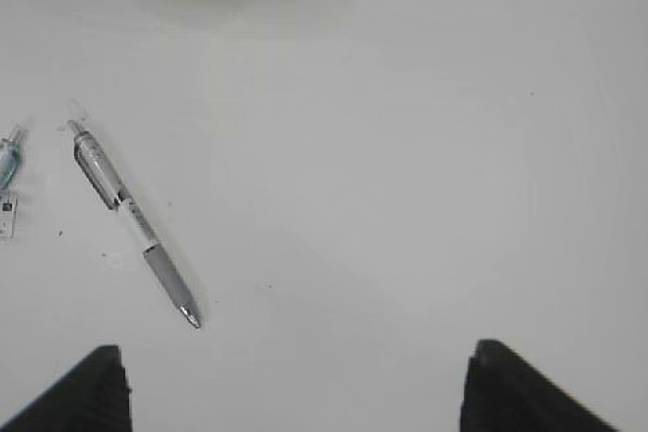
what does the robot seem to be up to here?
probably picking up a pen
Operator question: is the grey pen at (135, 224) on the right of the gripper? Yes or no?
No
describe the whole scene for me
a clickable pen with a grey grip lies at an angle on the left side of a plain, pale surface, with a few dark specks scattered around. part of a bluish see-through item is cut off at the left edge, and two dark gripper fingers poke in from the bottom corners. the right side of the surface is mostly empty.
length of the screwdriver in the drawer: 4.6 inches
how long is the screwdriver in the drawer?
the screwdriver in the drawer is 4.6 inches long.
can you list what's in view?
there's a clear and grey pen, part of a bluish item and a small white piece with dark marks at the left edge, a pale tabletop, and two dark gripper fingers.
